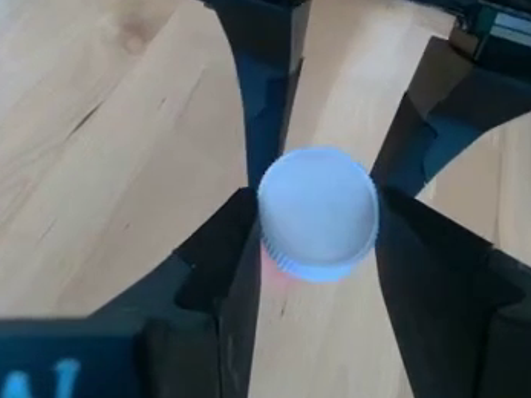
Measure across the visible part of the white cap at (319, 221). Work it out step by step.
Real span ≈ 2.7 cm
Endpoints: (313, 149), (325, 280)
Span in the image = √((325 - 313)² + (280 - 149)²) = 132 px
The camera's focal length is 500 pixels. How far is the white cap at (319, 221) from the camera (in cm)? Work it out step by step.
Distance = focal length × real span / span in the image = 500 × 2.7 / 132 = 10.2 cm
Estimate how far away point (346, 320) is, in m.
0.285
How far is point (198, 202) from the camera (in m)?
0.310
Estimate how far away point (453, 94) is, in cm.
12.9
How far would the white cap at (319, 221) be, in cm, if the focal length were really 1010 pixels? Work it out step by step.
Distance = focal length × real span / span in the image = 1010 × 2.7 / 132 = 20.7 cm
